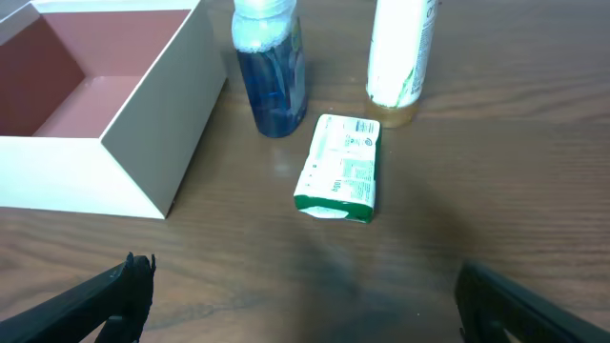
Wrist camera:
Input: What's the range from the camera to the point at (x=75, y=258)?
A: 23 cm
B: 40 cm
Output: A: 23 cm
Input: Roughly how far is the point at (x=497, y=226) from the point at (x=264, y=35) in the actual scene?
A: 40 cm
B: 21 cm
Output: B: 21 cm
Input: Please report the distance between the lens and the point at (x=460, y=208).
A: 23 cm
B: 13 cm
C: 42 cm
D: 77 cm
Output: A: 23 cm
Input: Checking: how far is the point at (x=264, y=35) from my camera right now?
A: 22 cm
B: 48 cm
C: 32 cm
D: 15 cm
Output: A: 22 cm
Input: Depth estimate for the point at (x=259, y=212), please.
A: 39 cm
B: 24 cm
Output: B: 24 cm
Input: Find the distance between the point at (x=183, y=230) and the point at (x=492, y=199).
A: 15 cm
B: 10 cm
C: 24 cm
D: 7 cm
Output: C: 24 cm
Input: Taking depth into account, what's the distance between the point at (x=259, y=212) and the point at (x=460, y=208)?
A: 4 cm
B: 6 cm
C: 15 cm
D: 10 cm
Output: C: 15 cm
